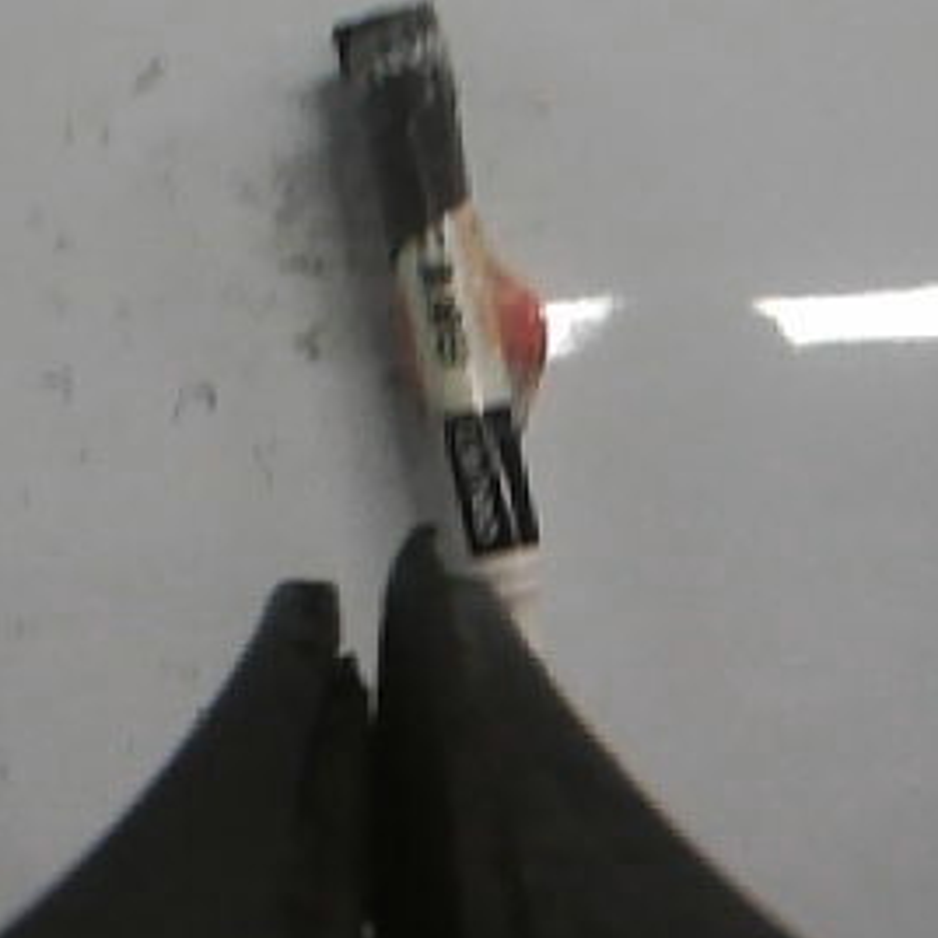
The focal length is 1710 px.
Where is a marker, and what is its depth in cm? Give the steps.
Location: (470, 316)
Endpoints: (395, 10), (538, 584)
Apparent span = √((538 - 395)² + (584 - 10)²) = 592 px
Physical span ≈ 11.7 cm
Depth = focal length · physical span / apparent span = 1710 · 11.7 / 592 = 33.8 cm
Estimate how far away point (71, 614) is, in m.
0.343
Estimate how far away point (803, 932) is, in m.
0.341
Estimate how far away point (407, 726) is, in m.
0.111
